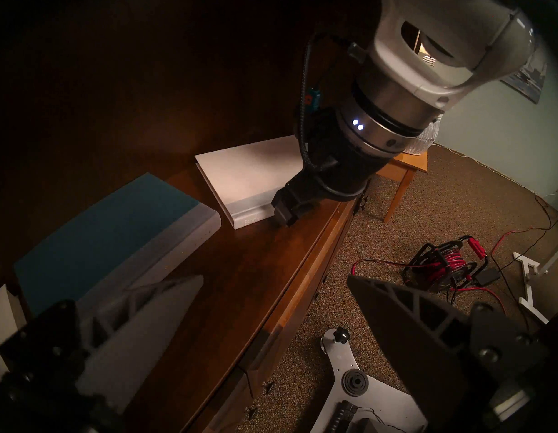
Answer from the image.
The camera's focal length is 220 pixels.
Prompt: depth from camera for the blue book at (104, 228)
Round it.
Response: about 25 cm

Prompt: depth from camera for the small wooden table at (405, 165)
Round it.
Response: about 117 cm

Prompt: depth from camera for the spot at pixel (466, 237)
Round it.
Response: about 104 cm

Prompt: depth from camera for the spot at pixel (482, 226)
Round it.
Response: about 153 cm

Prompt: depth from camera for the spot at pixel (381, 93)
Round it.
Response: about 15 cm

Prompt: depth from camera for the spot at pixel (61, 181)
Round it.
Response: about 23 cm

